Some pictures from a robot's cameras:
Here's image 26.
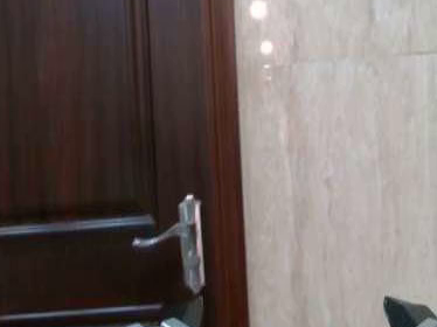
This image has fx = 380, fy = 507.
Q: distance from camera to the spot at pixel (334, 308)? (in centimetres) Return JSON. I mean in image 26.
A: {"value_cm": 65.2}
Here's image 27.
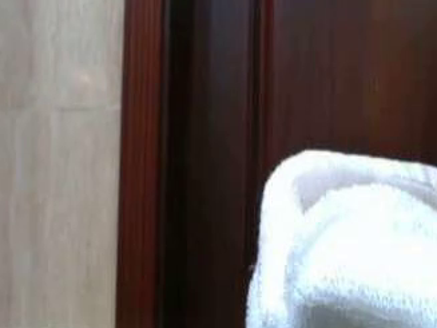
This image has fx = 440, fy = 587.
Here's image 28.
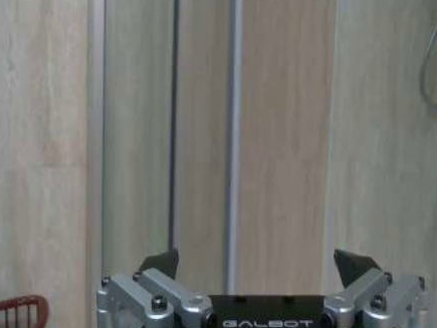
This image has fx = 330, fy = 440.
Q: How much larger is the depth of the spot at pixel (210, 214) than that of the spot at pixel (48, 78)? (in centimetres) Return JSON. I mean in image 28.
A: {"value_cm": 22.3}
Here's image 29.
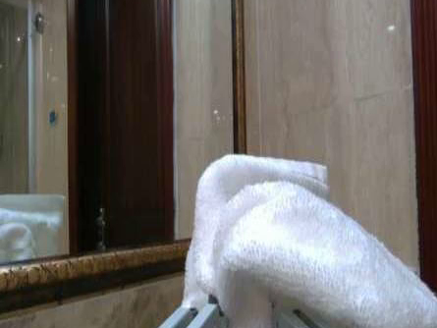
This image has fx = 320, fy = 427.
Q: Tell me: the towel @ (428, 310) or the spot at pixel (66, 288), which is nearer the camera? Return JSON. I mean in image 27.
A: {"value": "towel @ (428, 310)"}
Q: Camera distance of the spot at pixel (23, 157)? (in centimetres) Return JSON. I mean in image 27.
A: {"value_cm": 82.2}
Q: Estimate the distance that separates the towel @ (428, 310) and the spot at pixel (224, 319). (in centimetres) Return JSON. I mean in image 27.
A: {"value_cm": 67.9}
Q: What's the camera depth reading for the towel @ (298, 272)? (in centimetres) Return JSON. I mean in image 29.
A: {"value_cm": 16.0}
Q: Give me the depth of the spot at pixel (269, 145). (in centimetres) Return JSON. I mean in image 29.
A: {"value_cm": 88.4}
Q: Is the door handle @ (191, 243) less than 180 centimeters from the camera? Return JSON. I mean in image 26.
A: {"value": true}
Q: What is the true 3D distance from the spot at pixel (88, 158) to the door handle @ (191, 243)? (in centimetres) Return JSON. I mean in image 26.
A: {"value_cm": 25.0}
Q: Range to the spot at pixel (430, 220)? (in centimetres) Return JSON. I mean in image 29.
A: {"value_cm": 61.3}
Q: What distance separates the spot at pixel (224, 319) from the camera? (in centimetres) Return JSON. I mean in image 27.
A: {"value_cm": 80.2}
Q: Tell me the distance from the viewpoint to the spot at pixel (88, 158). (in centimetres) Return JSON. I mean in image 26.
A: {"value_cm": 82.4}
